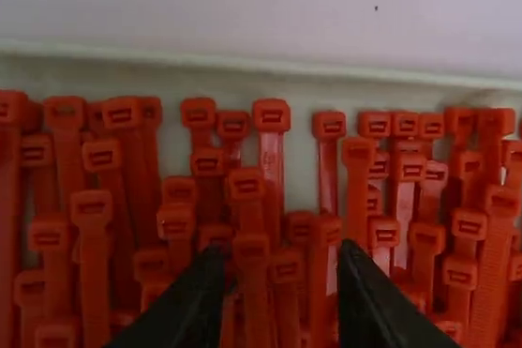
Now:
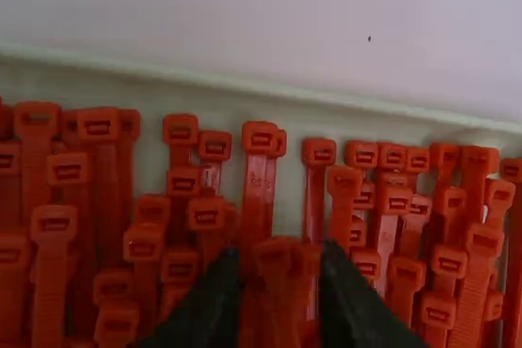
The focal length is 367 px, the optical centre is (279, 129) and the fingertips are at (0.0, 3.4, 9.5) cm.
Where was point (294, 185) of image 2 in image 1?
[307, 159]
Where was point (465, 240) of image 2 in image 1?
[484, 203]
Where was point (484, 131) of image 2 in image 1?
[500, 93]
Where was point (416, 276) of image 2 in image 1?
[436, 240]
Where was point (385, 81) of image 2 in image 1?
[394, 49]
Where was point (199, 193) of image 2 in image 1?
[223, 171]
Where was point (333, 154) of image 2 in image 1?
[343, 126]
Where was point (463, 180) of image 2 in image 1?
[479, 143]
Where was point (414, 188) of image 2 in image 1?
[429, 154]
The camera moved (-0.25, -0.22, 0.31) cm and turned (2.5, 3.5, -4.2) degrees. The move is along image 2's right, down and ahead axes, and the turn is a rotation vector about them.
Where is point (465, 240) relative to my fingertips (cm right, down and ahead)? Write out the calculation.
Match in image 1: (484, 203)
Lens distortion: small, but the shift is too small to rely on once the turn is undone
Depth by eye ≈ 10.5 cm
Right of the camera = (x - centre x) · depth / focal length = (465 - 279) · 10.5 / 367 = 5.3 cm
Down from the camera = (y - centre y) · depth / focal length = (240 - 129) · 10.5 / 367 = 3.2 cm
From the fingertips = (right, down, depth) - fingertips = (5.3, 3.2, 10.5) - (0.0, 3.4, 9.5) = (5.3, -0.2, 1.0) cm
Between the fingers? no
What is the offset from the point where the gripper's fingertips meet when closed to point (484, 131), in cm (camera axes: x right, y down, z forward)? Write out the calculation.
Match in image 1: (500, 93)
Lens distortion: small
Corrected for the turn = (500, 93) rotated by (-2.5, -3.5, 4.2) degrees = (471, 125)
Disparity in x = 471 - 484 = -13 px
Pixels from centre = 471 - 279 = 192 px
Depth = (focal length · move right - pixels from centre · move ahead) / disparity = (367 · (-0.25) - 192 · 0.31) / (-13) = (-91.75 - 59.52) / (-13) = -151.27 / (-13) = 11.6 cm
Right of the camera = (x - centre x) · depth / focal length = (484 - 279) · 11.6 / 367 = 6.5 cm
Down from the camera = (y - centre y) · depth / focal length = (131 - 129) · 11.6 / 367 = 0.1 cm
From the fingertips = (right, down, depth) - fingertips = (6.5, 0.1, 11.6) - (0.0, 3.4, 9.5) = (6.5, -3.3, 2.1) cm
Between the fingers? no
